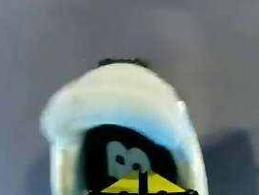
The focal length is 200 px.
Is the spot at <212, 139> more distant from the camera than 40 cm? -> no
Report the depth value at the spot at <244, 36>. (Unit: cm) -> Approximately 17.6 cm.
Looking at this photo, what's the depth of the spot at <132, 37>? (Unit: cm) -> Its depth is about 17.9 cm.
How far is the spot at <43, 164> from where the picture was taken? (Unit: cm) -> Its depth is about 16.7 cm.
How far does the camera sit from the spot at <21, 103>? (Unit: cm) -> Looks like 17.4 cm.
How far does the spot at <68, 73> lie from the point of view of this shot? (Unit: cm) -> Roughly 17.7 cm.
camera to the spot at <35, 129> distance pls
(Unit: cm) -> Around 17.1 cm.
